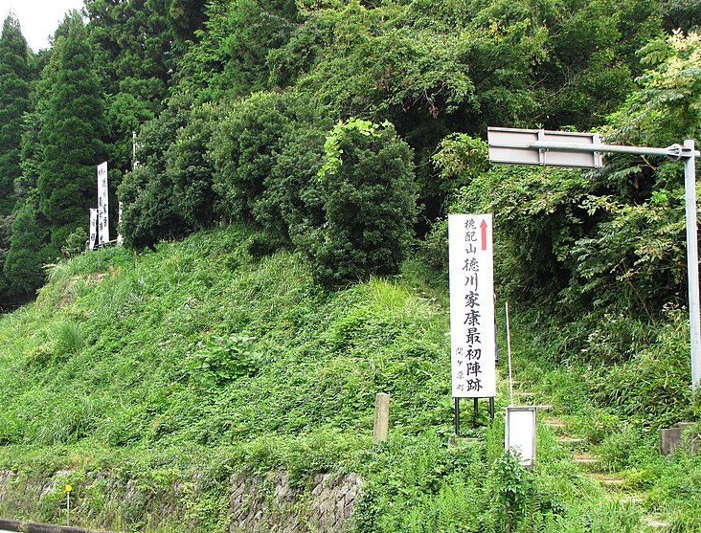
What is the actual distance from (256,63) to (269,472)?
74.6 ft

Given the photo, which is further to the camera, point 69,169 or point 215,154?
point 69,169

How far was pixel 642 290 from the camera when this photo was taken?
479 inches

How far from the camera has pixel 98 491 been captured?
12.0 metres

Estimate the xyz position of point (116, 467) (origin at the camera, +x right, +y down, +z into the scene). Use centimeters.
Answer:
(-391, 336, 1229)

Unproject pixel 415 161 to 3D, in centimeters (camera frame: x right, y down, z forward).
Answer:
(189, -307, 2146)

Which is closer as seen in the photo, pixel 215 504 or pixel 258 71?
pixel 215 504

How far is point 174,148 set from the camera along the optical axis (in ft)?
86.7

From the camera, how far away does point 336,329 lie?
48.4ft

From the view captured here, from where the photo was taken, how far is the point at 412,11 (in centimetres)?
2349

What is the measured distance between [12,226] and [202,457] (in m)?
30.3

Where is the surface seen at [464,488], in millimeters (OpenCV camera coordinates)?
(1207, 2344, 7727)

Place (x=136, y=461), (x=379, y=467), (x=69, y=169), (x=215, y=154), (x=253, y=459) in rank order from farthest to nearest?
(x=69, y=169) → (x=215, y=154) → (x=136, y=461) → (x=253, y=459) → (x=379, y=467)

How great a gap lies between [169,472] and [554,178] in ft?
28.3

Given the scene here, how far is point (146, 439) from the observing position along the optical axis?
14059 mm

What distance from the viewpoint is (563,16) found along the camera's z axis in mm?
22359

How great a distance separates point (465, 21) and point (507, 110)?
406 centimetres

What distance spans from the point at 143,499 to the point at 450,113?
43.7 feet

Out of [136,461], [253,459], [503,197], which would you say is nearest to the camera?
[253,459]

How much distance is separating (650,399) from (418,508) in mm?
4416

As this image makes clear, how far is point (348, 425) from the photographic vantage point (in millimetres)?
10947

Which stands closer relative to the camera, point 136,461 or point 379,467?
point 379,467

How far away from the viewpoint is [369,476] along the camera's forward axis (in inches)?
333
